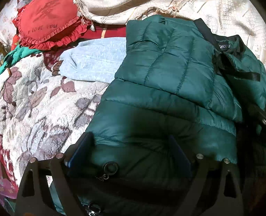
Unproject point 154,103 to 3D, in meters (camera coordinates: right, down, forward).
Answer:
(0.025, -0.006, 0.123)

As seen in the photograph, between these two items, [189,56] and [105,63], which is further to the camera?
[105,63]

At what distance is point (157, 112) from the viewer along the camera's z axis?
0.387 ft

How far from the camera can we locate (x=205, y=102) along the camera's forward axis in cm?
12.1

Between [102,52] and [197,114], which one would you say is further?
[102,52]

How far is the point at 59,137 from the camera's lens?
0.383ft

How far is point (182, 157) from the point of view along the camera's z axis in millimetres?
73

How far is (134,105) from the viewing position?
121mm

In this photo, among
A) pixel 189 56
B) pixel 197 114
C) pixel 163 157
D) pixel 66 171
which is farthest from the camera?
pixel 189 56

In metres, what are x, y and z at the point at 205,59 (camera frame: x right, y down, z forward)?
(0.119, -0.079, 0.134)

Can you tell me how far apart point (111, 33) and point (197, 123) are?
342 mm

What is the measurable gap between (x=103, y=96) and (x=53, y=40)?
14.24 inches

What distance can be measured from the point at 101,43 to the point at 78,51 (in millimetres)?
65

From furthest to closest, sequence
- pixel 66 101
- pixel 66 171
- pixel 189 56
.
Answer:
pixel 66 101 > pixel 189 56 > pixel 66 171

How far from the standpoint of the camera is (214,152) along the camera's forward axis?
8.5 cm

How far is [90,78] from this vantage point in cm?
19.0

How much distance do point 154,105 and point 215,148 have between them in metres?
0.089

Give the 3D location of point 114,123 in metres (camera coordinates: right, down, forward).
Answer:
(-0.019, 0.016, 0.106)

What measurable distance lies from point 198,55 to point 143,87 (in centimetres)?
11.5

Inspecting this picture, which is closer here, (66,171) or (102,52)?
(66,171)

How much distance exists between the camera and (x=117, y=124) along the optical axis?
0.105 m

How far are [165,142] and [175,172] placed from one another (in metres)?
0.033

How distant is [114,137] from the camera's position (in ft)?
0.319
